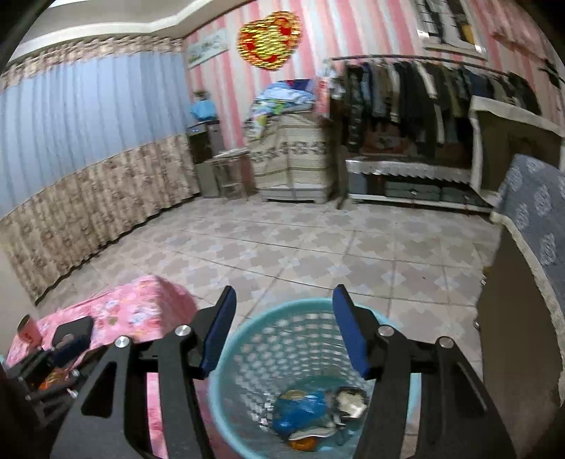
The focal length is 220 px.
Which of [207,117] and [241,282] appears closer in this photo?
[241,282]

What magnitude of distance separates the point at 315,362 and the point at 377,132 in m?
2.08

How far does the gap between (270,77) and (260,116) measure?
742mm

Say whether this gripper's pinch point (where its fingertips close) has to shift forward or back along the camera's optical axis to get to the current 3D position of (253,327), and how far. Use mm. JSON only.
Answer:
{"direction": "forward", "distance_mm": 155}

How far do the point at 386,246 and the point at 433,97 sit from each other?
1165 millimetres

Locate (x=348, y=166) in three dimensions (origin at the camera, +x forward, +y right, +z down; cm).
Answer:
(178.8, 57.0, -56.4)

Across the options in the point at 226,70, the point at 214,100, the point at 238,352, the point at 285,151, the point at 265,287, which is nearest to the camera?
the point at 238,352

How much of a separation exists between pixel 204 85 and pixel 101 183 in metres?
1.89

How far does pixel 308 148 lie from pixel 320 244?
902 mm

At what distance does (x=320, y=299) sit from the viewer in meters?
0.31

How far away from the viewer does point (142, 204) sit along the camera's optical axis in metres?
2.31

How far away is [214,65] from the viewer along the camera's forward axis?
2.20 meters

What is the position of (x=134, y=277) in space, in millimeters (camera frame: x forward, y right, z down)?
(1335, -1120, 345)

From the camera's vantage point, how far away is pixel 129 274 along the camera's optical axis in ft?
4.48

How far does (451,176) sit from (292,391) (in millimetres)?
1864

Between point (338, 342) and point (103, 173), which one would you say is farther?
point (103, 173)

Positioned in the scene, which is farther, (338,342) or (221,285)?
(221,285)

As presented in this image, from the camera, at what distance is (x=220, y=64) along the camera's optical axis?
215.4cm

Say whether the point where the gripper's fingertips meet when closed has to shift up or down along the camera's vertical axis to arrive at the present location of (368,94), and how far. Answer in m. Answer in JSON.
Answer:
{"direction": "up", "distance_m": 1.068}

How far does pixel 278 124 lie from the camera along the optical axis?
1.79m

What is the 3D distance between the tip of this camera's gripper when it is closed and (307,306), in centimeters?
20.0

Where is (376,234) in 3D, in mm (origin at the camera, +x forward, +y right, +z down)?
(1398, 640, 22)

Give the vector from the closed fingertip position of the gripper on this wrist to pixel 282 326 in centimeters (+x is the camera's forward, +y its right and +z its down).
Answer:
(18.4, -0.3, 11.0)

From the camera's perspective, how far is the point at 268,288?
43.01 inches

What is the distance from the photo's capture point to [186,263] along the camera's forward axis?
1421mm

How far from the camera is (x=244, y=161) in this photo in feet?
8.40

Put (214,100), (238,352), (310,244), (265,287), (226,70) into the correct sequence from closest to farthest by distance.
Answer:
(238,352) → (265,287) → (310,244) → (226,70) → (214,100)
